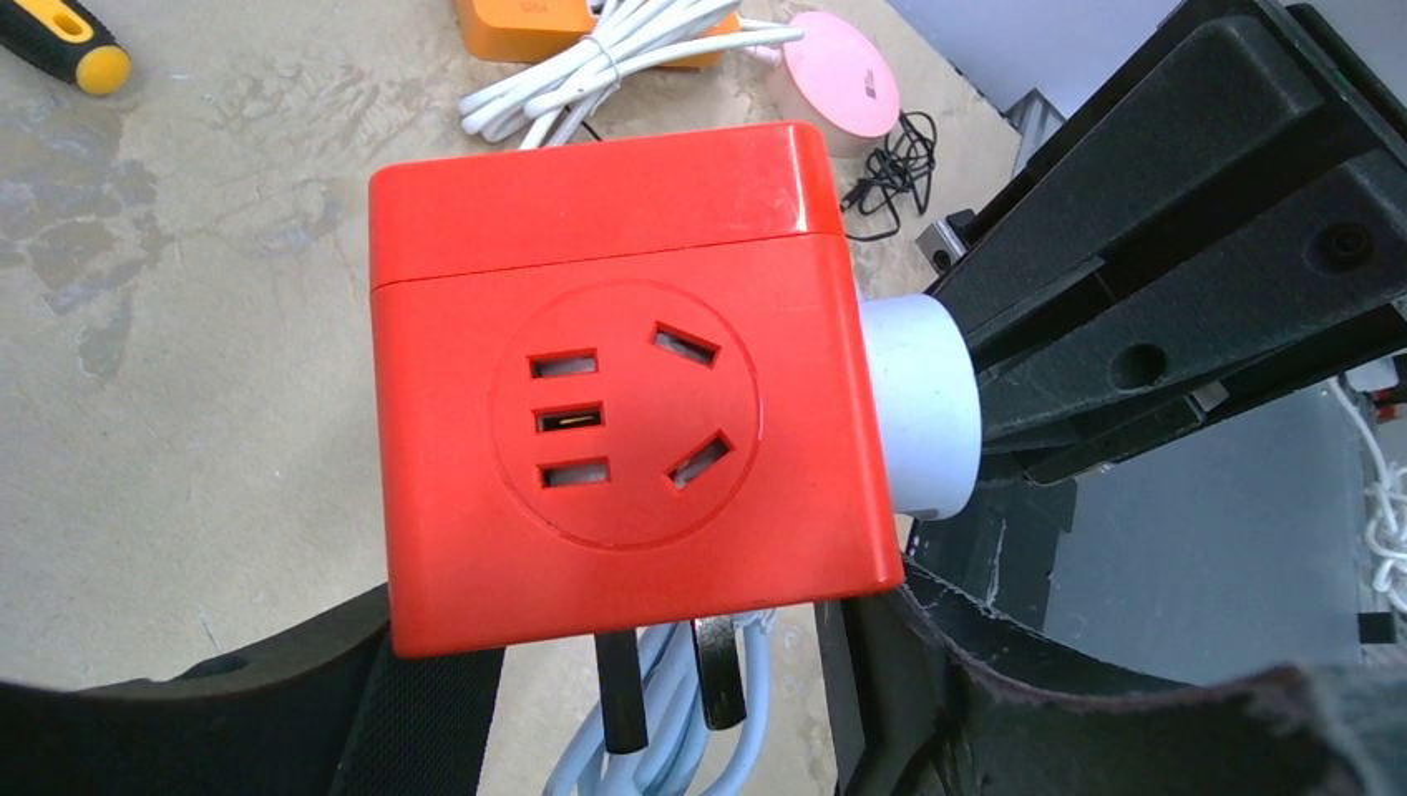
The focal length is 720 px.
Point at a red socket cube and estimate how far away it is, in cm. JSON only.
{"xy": [614, 398], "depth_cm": 7.9}
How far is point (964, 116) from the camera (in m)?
0.610
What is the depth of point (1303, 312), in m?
0.113
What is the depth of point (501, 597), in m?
0.076
